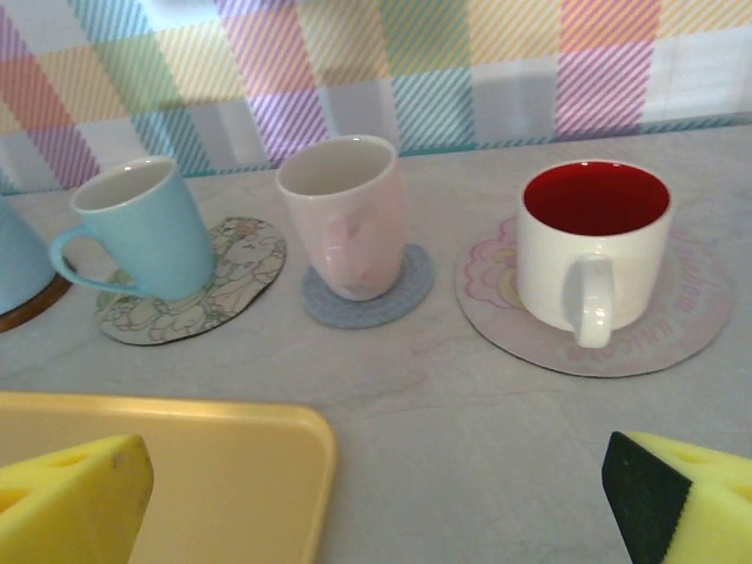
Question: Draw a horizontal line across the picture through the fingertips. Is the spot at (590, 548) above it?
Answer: No.

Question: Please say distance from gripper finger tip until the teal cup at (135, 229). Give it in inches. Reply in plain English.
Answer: Straight-line range from the fingertips to the teal cup at (135, 229): 12.4 inches.

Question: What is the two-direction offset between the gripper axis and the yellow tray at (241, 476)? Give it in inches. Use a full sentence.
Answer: Move the gripper 3.0 inches to the left and 5.7 inches down.

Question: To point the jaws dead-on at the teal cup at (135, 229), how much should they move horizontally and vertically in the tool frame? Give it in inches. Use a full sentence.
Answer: It's 7.0 inches to the left and 1.7 inches down in the gripper's frame.

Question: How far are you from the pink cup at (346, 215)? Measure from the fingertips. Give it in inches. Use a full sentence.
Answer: The straight-line distance between the gripper tips and the pink cup at (346, 215) is 8.0 inches.

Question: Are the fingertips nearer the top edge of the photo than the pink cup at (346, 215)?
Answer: No.

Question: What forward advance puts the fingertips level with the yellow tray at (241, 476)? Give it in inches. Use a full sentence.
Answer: The forward distance from the fingertips along the approach axis to the yellow tray is 4.7 inches.

